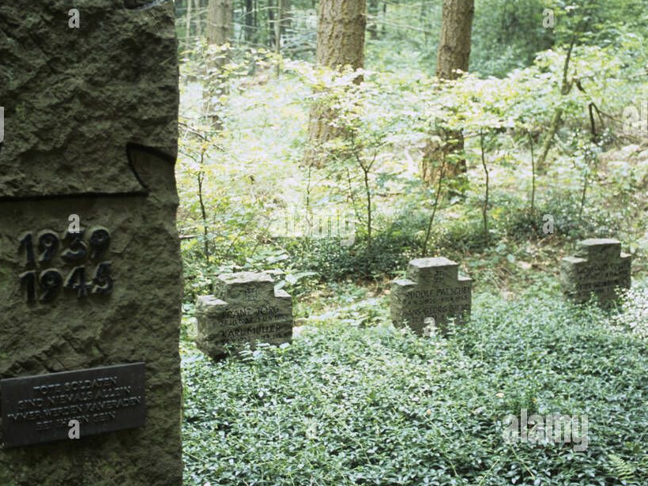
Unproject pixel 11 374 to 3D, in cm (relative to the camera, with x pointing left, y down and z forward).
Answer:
(143, 61, 292)

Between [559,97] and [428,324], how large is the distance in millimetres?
5766

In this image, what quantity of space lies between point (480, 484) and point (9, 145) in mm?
3524

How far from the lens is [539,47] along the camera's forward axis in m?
18.3

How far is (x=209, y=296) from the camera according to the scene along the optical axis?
710 centimetres

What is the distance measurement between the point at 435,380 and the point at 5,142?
14.5ft

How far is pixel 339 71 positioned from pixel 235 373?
21.6ft

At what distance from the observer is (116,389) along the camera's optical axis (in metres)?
3.10

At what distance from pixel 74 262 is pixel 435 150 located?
32.2 feet

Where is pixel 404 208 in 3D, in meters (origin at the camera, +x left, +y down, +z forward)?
(-1.45, -0.63, 11.78)

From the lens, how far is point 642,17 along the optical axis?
17.4 meters

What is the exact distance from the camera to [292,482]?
14.0 ft

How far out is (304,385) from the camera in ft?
19.2

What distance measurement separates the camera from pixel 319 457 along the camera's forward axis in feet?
14.9

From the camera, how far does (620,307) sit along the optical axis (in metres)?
8.99

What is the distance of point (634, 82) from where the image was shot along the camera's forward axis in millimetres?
15480

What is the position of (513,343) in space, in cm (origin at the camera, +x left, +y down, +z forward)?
(-212, 113, 726)

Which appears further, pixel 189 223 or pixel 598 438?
pixel 189 223

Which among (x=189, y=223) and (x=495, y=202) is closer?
(x=189, y=223)

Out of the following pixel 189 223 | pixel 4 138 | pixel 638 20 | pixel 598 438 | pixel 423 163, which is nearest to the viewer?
pixel 4 138

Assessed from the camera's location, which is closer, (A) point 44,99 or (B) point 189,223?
(A) point 44,99

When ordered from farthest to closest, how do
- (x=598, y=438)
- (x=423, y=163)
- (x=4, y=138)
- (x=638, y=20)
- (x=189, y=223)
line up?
(x=638, y=20) > (x=423, y=163) > (x=189, y=223) > (x=598, y=438) > (x=4, y=138)

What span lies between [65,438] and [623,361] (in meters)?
5.64
